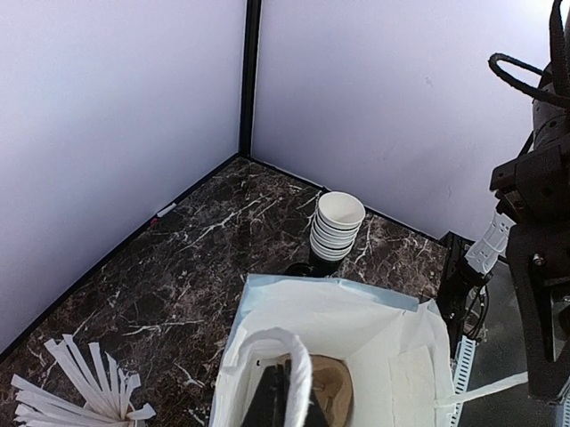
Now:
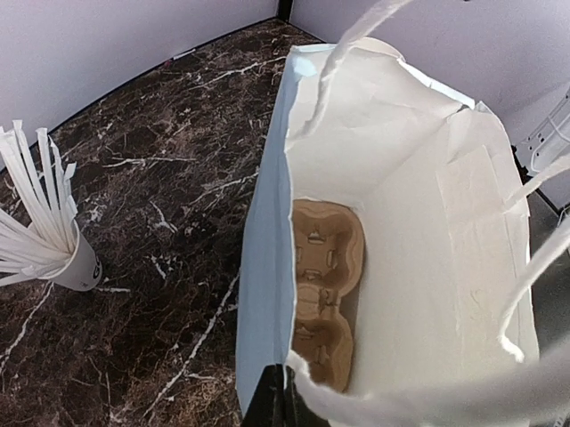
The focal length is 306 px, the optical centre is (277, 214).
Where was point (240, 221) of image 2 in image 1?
hidden
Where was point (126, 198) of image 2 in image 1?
[153, 363]
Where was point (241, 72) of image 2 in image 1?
[222, 225]
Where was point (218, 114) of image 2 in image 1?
[212, 273]
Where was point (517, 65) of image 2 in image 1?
[459, 161]
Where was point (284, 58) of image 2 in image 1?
[256, 202]
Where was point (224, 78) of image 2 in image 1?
[209, 235]
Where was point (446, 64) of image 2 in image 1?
[397, 174]
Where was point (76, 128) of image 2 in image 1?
[86, 297]
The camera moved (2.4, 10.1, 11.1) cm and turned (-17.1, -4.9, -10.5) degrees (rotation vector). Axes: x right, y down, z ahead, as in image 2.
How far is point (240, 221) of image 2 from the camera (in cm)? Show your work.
Match in image 1: hidden, so can't triangulate
Depth ≈ 45.8 cm
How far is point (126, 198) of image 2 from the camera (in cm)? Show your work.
Match in image 1: (153, 363)
Lens distortion: too large to triangulate
Depth ≈ 45.0 cm
